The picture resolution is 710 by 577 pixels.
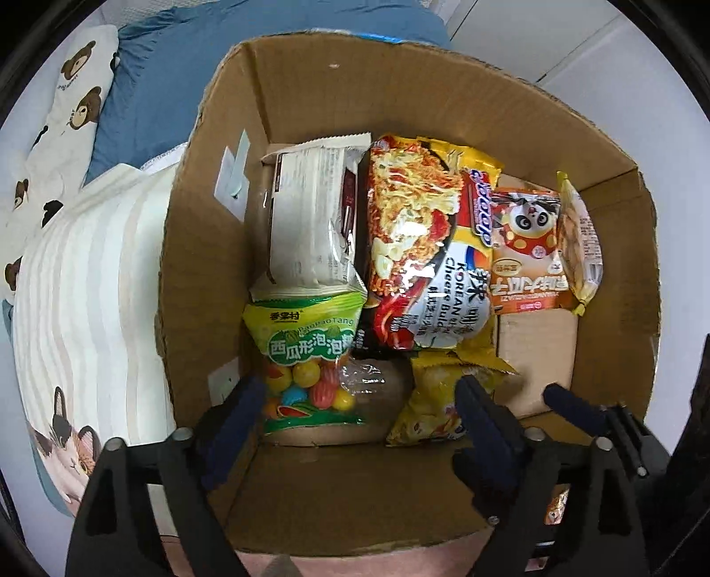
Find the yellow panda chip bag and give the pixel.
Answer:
(433, 400)

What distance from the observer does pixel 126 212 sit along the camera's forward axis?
13.9 cm

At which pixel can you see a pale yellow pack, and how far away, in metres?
(581, 240), 0.157 metres

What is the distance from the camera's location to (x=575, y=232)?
160 millimetres

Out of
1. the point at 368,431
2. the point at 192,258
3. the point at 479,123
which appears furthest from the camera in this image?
the point at 368,431

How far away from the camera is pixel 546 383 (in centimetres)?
20.2

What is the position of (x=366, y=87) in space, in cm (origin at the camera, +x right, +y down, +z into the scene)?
(0.7, -11.9, 11.9)

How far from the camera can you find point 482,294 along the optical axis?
160 millimetres

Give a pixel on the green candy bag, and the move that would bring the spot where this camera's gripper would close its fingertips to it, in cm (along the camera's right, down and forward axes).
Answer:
[306,355], offset (-2.5, -0.4, 1.7)

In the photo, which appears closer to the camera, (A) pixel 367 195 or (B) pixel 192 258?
(B) pixel 192 258

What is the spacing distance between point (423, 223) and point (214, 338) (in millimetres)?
127

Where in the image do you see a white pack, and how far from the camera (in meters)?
(311, 222), 0.147 meters

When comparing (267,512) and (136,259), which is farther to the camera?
(136,259)

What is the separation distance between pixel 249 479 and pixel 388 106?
0.780ft

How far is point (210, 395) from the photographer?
0.106 m

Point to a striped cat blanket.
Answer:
(84, 284)

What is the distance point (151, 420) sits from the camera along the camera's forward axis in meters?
0.143

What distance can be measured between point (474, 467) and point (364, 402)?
99 millimetres

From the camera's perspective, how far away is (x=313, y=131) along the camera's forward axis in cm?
15.9

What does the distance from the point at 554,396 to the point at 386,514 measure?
127mm

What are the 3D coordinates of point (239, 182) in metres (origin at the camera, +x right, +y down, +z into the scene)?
(-0.062, -0.064, 0.131)

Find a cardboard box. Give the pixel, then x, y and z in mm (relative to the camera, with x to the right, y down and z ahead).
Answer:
(209,249), at (-64, -23, 108)

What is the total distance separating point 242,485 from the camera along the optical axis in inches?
4.72
